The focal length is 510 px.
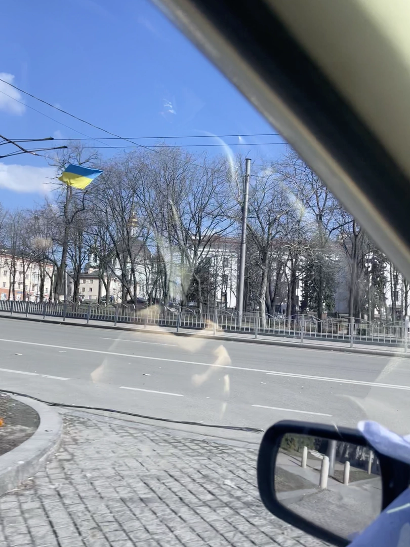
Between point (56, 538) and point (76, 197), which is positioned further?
point (76, 197)

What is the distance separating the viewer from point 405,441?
121cm

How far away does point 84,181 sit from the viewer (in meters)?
11.8

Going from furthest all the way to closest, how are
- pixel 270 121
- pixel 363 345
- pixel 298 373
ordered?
1. pixel 363 345
2. pixel 298 373
3. pixel 270 121

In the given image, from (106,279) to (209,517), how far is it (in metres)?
34.2

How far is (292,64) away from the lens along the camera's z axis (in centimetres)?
112

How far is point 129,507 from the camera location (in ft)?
11.4

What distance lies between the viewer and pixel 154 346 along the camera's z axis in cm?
1543

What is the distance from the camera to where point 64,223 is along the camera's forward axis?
71.9ft

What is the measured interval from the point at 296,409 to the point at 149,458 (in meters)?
3.01

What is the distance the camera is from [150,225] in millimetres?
19891

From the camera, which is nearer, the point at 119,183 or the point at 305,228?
the point at 305,228

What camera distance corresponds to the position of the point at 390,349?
15453 millimetres

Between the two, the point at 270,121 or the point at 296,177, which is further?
the point at 296,177

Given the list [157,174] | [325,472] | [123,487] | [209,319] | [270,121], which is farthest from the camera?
[209,319]

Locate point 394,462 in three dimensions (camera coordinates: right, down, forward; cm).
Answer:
(44, 44, 119)

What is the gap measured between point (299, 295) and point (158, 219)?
41.6 ft

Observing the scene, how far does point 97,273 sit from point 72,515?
32143mm

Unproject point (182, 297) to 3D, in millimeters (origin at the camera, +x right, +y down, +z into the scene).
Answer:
(-1009, 1101, 23234)

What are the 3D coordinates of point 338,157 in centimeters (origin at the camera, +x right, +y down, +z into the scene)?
(30, -26, 116)

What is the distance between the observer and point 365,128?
43.1 inches

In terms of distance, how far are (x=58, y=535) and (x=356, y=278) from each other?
7.75 feet

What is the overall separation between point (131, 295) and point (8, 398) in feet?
76.9
